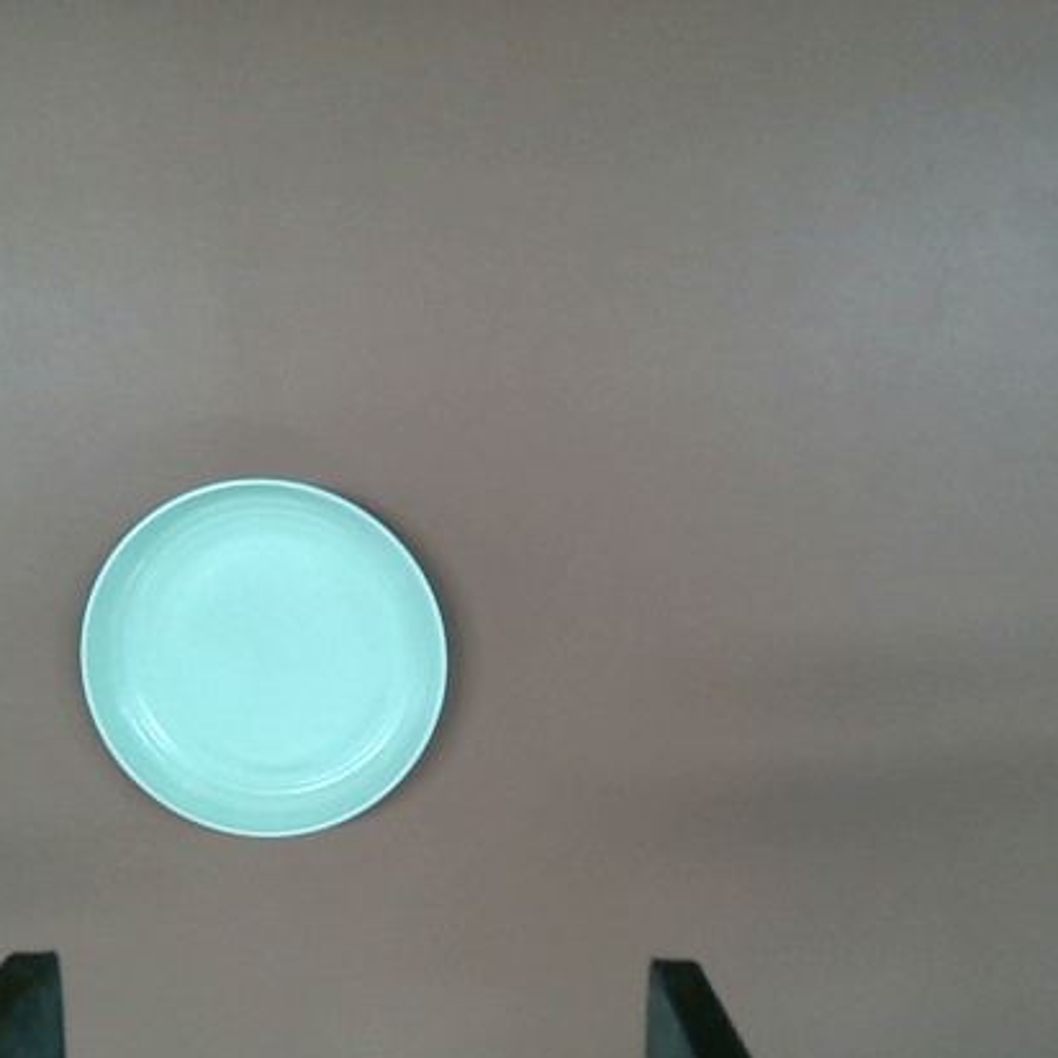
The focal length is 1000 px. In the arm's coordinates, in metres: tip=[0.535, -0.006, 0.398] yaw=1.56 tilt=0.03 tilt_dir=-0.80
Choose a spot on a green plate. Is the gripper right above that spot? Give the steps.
Green plate: at (260, 658)
Spot straight below the gripper: (421, 630)
Offset right in the picture ≈ -0.091 m
Offset up in the picture ≈ -0.017 m
Picture right, in the arm's axes = (cos(yaw), sin(yaw)) = (cos(1.56), sin(1.56)) = (0.011, 1.000)
Picture up, in the arm's axes = (-sin(yaw), cos(yaw)) = (-1.000, 0.011)
Move = offset right × picture right + offset up × picture up = -0.091 × (0.011, 1.000) + (-0.017) × (-1.000, 0.011) = (0.016, -0.091) m
New position = tip + move = (0.535, -0.006) + (0.016, -0.091) = (0.551, -0.097) m
Distance to move = √(0.016² + (-0.091)²) = 0.092 m
Lined up (within 0.02 m)? 0.092 ≥ 0.02, so no
